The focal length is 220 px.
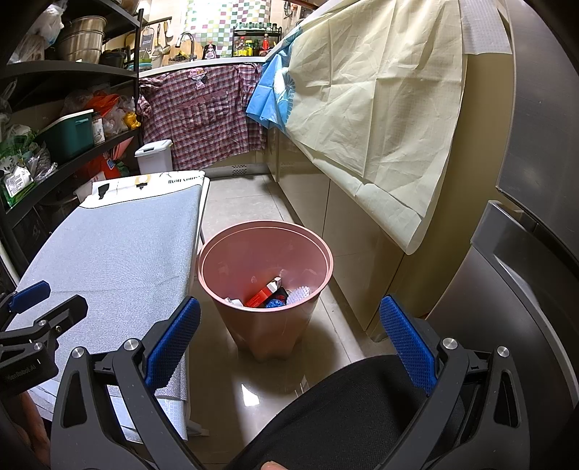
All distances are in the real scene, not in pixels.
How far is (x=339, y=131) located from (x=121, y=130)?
4.206 feet

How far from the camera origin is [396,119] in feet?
0.74

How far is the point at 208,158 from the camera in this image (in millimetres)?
1301

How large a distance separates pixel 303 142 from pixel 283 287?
1.222ft

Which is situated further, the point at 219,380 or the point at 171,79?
the point at 171,79

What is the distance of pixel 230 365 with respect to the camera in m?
0.47

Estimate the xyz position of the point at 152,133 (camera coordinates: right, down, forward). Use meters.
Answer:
(-0.860, -0.652, 1.091)

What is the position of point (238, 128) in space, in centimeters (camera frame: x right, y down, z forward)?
(-31.3, -67.0, 123.0)

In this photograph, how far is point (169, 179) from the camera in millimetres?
586

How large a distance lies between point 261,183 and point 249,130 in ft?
1.16

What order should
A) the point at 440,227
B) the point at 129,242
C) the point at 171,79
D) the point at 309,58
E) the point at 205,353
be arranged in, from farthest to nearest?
the point at 171,79 → the point at 205,353 → the point at 309,58 → the point at 129,242 → the point at 440,227

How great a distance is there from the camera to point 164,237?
1.201ft

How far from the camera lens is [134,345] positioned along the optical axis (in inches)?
2.41

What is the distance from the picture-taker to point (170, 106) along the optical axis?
103.4cm

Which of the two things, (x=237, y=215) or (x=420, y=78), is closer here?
(x=420, y=78)

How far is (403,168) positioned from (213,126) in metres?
1.29

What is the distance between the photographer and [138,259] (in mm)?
319

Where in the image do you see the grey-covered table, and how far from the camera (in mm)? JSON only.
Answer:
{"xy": [119, 249], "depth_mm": 336}
